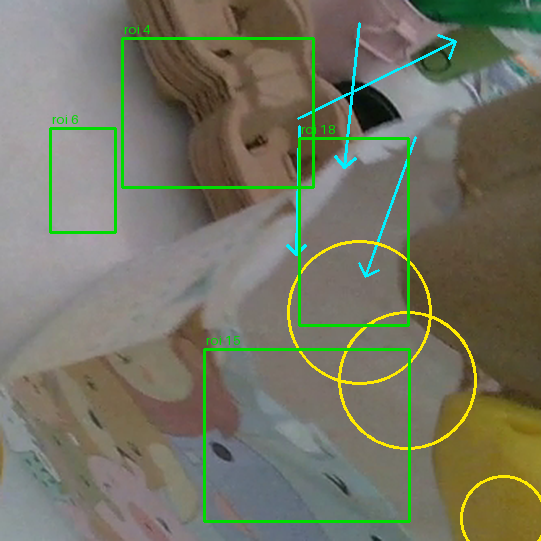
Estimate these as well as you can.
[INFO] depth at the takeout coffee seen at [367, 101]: 49.4 centimeters
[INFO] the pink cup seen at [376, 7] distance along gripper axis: 38.8 centimeters
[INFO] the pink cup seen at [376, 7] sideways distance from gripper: Right by 11.4 centimeters
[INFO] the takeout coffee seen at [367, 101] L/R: Right
